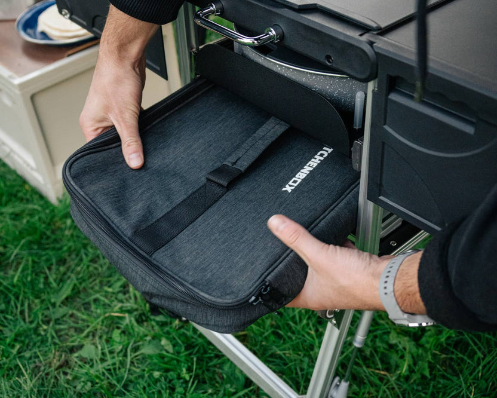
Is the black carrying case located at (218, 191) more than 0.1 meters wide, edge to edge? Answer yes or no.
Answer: yes
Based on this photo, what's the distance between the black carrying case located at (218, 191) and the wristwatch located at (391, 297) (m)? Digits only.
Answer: 0.25
